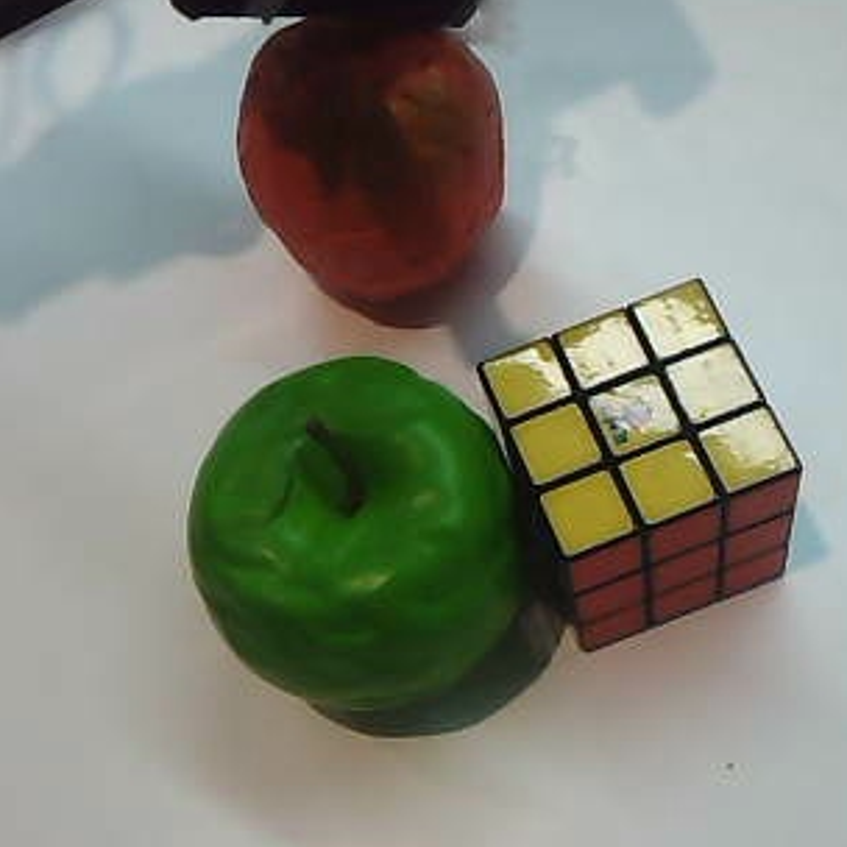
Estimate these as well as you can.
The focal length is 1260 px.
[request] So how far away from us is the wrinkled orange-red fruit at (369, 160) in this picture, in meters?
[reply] 0.319m
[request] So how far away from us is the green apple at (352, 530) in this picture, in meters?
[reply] 0.276m
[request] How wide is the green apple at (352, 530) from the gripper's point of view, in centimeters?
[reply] 7.4cm
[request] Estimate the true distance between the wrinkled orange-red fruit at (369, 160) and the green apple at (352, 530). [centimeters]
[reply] 10.5cm
